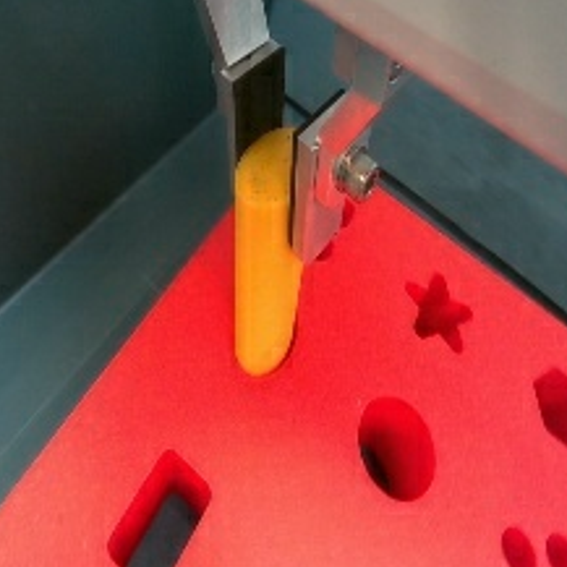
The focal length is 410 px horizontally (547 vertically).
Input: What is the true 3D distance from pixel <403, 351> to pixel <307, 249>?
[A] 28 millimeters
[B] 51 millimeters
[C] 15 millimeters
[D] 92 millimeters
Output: [D]
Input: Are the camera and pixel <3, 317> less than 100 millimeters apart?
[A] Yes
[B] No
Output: [B]
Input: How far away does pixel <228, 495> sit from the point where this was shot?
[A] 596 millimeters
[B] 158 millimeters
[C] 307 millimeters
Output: [B]
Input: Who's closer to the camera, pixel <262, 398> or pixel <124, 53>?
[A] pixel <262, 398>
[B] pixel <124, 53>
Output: [A]
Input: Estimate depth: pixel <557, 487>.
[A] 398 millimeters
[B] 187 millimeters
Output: [B]
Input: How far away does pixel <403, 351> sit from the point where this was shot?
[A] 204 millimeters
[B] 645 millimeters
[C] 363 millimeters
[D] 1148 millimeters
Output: [A]
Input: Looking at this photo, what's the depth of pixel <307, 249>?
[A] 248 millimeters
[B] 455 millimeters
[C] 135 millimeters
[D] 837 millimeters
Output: [C]
